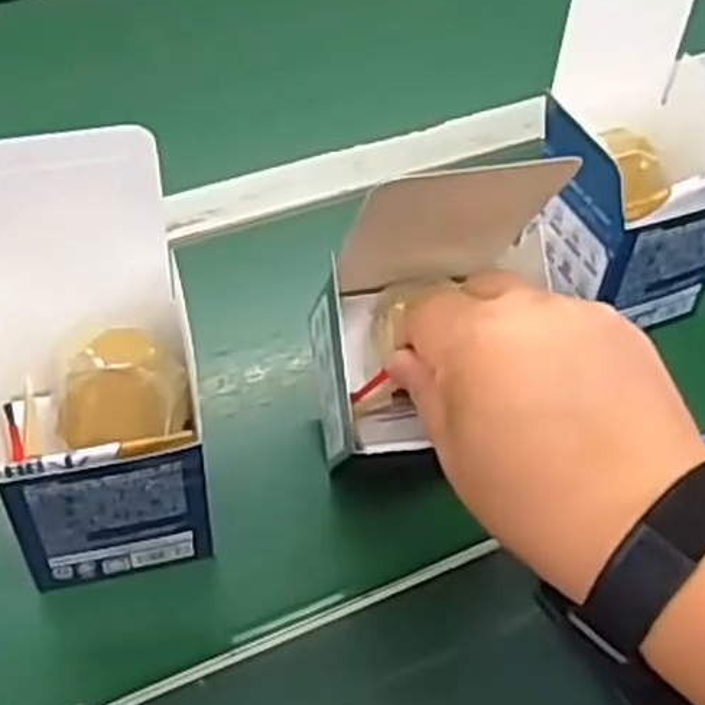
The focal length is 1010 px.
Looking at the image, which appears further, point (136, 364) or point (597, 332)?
point (136, 364)

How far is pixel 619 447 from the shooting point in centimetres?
31.8

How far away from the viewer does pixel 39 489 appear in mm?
399

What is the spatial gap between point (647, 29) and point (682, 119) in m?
0.053

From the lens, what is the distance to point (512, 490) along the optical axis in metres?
0.334

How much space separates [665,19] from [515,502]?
0.311 meters

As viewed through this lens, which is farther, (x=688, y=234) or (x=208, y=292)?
(x=208, y=292)

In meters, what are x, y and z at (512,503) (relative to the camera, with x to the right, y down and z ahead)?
(0.053, 0.050, 0.336)

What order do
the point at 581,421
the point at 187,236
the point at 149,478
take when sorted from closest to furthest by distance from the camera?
the point at 581,421 → the point at 149,478 → the point at 187,236

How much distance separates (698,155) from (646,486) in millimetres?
280

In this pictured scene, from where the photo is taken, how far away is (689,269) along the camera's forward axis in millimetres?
552

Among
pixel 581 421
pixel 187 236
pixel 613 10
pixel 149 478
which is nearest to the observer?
pixel 581 421

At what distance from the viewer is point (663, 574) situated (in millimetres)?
305

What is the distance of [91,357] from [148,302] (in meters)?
0.036

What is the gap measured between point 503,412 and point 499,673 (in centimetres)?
16.2

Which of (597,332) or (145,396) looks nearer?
(597,332)

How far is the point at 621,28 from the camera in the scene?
1.684 ft

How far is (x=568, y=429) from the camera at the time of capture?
321 mm

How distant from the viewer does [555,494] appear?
324mm

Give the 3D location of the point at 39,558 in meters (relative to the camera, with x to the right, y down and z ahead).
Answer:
(-0.136, 0.089, 0.437)

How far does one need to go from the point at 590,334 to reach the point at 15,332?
0.250m

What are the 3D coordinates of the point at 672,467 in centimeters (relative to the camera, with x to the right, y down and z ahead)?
(10.2, 3.7, 32.3)

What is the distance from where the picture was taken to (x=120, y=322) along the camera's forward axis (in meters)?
0.449
